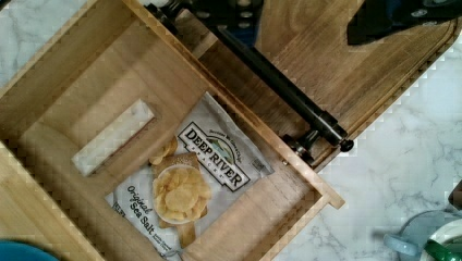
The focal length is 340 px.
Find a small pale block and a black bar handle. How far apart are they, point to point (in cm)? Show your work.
Small pale block: at (112, 135), depth: about 41.2 cm
Black bar handle: at (272, 82), depth: about 38.3 cm
Gap in the image plane: about 20.3 cm
Depth gap = 41.2 - 38.3 = 2.9 cm
Straight-line distance = sqrt(gap in the image plane^2 + depth gap^2) = sqrt(20.3^2 + 2.9^2) = 20.5 cm
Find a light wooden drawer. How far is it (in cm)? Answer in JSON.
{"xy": [108, 70], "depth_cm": 45.7}
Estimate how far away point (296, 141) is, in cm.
36.5
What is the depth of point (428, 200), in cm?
43.8
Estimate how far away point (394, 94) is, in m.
0.43
